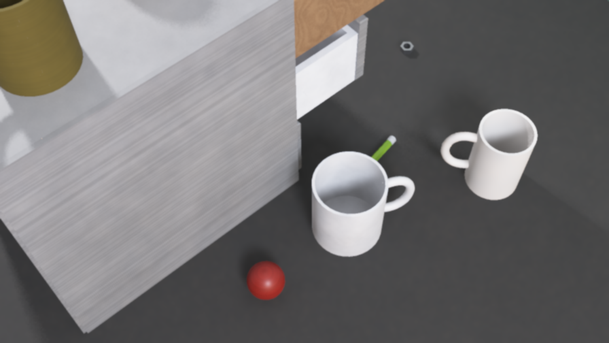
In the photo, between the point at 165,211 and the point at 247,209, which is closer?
the point at 165,211

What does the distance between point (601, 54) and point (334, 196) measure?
1.449 feet

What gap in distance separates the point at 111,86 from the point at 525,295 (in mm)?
515

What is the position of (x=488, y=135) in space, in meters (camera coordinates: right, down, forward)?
(0.222, -0.043, 0.896)

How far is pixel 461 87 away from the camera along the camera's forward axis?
1000 mm

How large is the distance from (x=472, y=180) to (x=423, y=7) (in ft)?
1.02

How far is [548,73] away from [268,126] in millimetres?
444

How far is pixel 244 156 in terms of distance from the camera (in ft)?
2.60

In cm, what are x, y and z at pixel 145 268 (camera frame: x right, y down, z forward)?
(-17.3, 10.6, 80.9)

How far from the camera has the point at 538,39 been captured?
104.6cm

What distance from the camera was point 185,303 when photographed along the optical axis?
32.88 inches

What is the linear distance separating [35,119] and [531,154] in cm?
61.5

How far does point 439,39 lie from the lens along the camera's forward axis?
3.435ft

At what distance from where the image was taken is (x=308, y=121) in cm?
97.2

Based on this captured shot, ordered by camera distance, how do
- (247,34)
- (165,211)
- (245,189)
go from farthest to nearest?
1. (245,189)
2. (165,211)
3. (247,34)

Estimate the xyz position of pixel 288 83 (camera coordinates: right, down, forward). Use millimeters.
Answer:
(-16, -90, 754)

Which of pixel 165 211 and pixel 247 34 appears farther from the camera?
pixel 165 211

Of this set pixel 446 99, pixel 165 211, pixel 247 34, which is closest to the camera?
pixel 247 34

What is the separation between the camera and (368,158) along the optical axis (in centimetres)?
82.6

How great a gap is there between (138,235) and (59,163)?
173 mm

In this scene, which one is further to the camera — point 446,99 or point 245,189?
point 446,99

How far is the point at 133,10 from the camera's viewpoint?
25.47 inches

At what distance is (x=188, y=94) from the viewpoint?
653 millimetres
